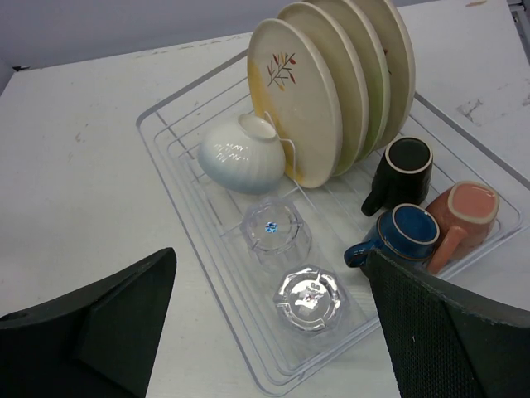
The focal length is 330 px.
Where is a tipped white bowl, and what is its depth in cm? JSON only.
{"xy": [242, 152], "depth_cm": 39.3}
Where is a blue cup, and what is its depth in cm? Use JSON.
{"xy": [406, 236], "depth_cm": 31.9}
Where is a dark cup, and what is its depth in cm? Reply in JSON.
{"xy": [402, 170], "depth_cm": 35.1}
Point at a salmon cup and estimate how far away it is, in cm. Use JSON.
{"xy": [464, 215], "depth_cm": 30.7}
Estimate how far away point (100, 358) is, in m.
0.086
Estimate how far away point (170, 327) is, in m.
0.438
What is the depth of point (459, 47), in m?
0.522
